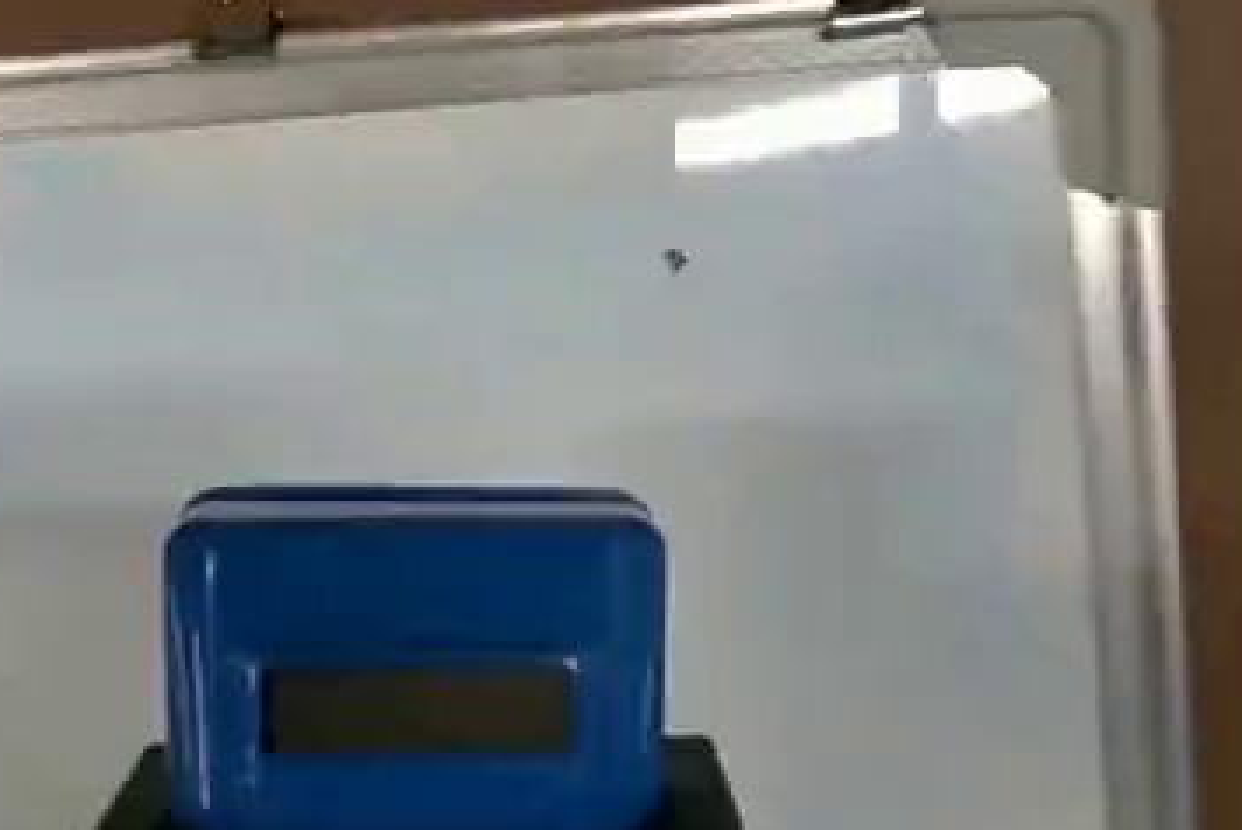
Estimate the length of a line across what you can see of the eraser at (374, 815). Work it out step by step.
Actual size: about 4.7 cm
Endpoints: (173, 815), (662, 815)
Size in pixels = 662 - 173 = 489 px
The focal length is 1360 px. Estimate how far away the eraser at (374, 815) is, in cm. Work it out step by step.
Distance = focal length * actual size / size in pixels = 1360 * 4.7 / 489 = 13.1 cm
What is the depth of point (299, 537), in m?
0.127
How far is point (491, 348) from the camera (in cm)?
25.7
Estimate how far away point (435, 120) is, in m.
0.255
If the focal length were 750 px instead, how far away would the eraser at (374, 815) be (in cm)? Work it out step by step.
Distance = focal length * actual size / size in pixels = 750 * 4.7 / 489 = 7.2 cm
